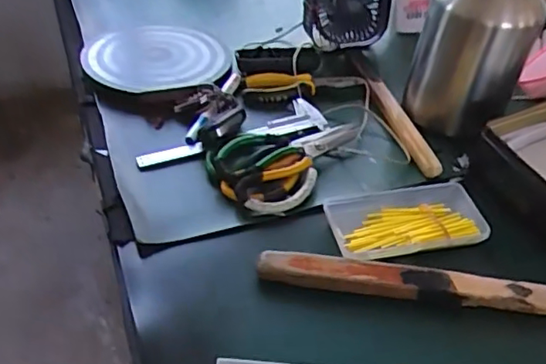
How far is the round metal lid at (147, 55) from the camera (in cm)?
77.9
